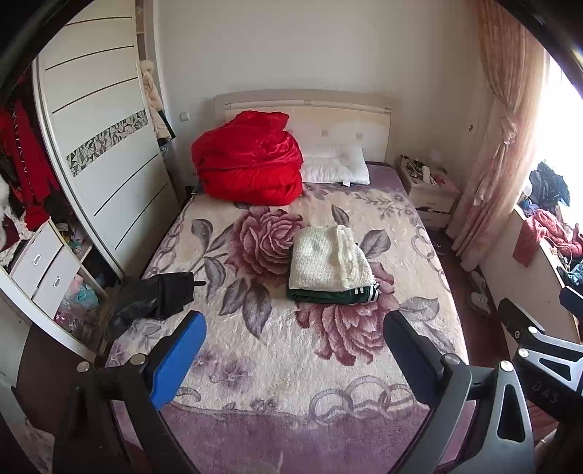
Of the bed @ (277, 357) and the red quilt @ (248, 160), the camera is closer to the bed.
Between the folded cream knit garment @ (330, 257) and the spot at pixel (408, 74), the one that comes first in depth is the folded cream knit garment @ (330, 257).
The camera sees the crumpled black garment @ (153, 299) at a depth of 29.2 in.
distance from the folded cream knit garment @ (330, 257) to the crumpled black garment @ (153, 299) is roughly 28.2 in
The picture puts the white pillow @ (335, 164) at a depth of 55.1 in.
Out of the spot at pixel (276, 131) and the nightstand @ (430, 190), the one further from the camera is the nightstand @ (430, 190).
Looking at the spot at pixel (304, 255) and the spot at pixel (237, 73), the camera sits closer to the spot at pixel (304, 255).
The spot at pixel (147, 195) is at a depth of 56.7 in.
